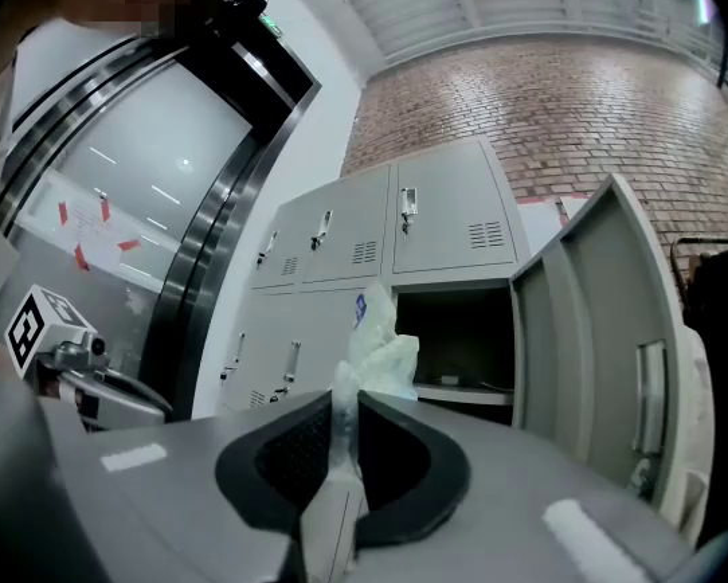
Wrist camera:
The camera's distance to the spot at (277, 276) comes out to 67.5 cm.
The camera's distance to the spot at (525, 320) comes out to 29.4 cm.
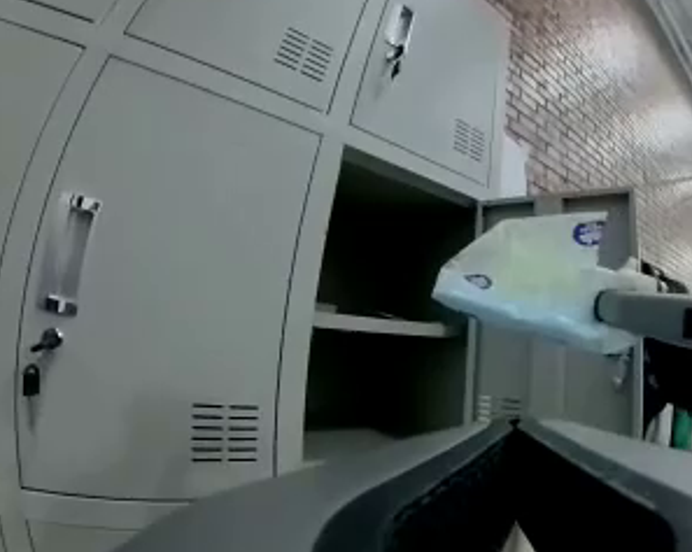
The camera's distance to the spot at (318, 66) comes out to 44.6 cm.
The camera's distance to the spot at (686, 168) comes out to 227.1 cm.
